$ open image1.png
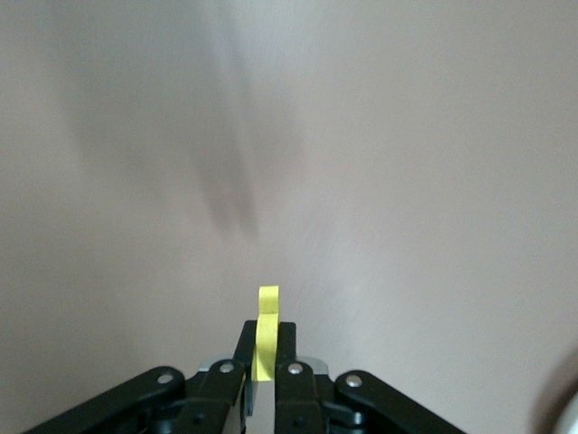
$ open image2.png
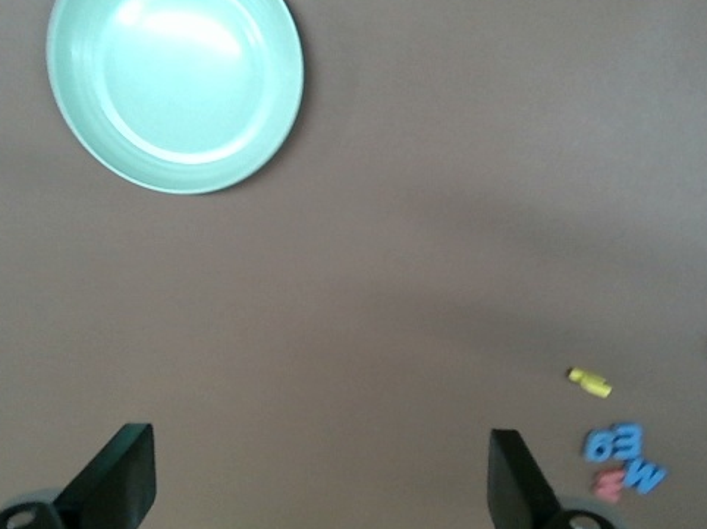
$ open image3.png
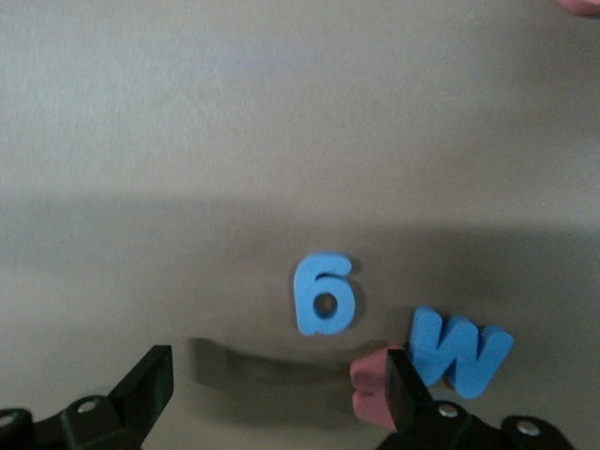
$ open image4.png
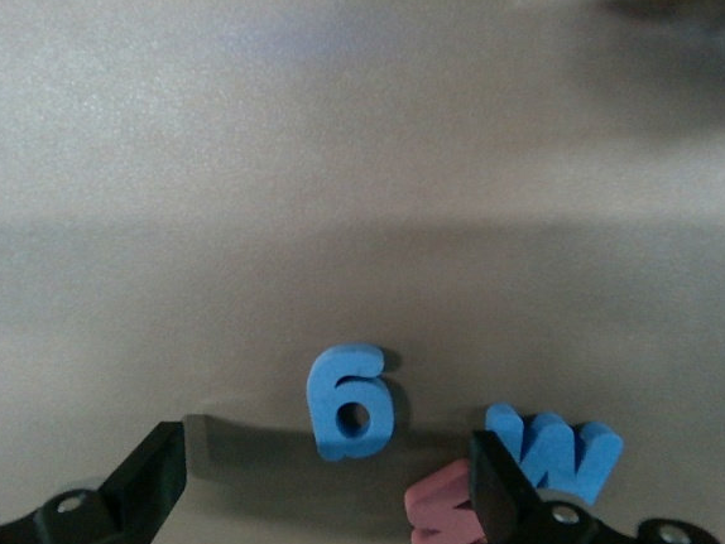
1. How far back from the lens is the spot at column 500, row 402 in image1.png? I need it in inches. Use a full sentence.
The spot at column 500, row 402 in image1.png is at a depth of 11.1 in.
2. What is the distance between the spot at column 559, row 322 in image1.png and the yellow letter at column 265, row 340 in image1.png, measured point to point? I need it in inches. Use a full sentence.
The straight-line distance between the spot at column 559, row 322 in image1.png and the yellow letter at column 265, row 340 in image1.png is 9.9 in.
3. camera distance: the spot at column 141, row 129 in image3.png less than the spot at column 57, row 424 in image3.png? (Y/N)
N
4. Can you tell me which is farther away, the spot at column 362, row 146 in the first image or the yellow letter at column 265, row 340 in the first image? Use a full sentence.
For the spot at column 362, row 146 in the first image versus the yellow letter at column 265, row 340 in the first image, the deeper object is the spot at column 362, row 146 in the first image.
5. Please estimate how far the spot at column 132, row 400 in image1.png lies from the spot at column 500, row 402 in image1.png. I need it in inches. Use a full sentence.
The segment joining the spot at column 132, row 400 in image1.png and the spot at column 500, row 402 in image1.png has a length of 11.7 in.
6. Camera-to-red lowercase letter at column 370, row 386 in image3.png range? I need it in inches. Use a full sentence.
Relative to the camera, the red lowercase letter at column 370, row 386 in image3.png sits at a depth of 5.9 in.
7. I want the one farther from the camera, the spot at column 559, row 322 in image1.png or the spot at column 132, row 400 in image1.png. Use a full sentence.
Seen from the camera, of the spot at column 559, row 322 in image1.png and the spot at column 132, row 400 in image1.png the further one is the spot at column 559, row 322 in image1.png.
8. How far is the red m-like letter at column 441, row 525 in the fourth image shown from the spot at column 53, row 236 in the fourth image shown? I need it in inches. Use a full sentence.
The spot at column 53, row 236 in the fourth image shown lies at a distance from the red m-like letter at column 441, row 525 in the fourth image shown of about 5.5 in.
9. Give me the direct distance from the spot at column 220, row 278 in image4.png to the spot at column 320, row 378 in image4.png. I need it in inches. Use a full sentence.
The distance from the spot at column 220, row 278 in image4.png to the spot at column 320, row 378 in image4.png is 1.6 in.
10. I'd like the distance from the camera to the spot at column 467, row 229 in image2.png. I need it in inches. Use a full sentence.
From where the picture was taken, the spot at column 467, row 229 in image2.png is about 20.0 in away.
